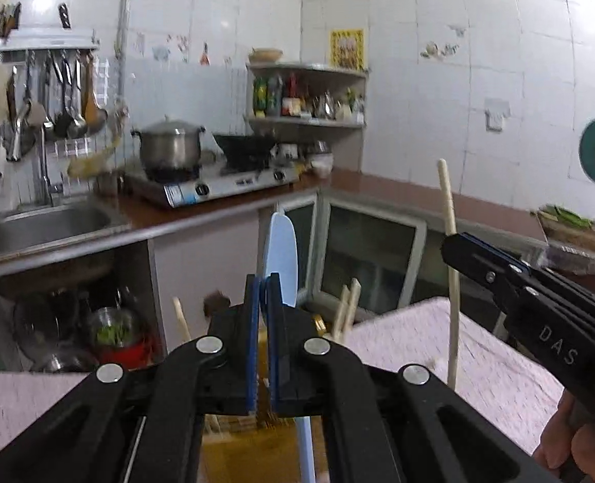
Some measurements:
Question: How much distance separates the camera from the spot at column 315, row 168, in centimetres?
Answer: 183.9

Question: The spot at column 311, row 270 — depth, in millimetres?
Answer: 1703

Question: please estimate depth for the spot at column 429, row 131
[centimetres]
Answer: 167.3

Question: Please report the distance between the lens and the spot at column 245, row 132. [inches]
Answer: 72.6

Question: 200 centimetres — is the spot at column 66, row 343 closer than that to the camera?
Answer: Yes.

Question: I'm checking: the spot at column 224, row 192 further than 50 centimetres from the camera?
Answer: Yes.

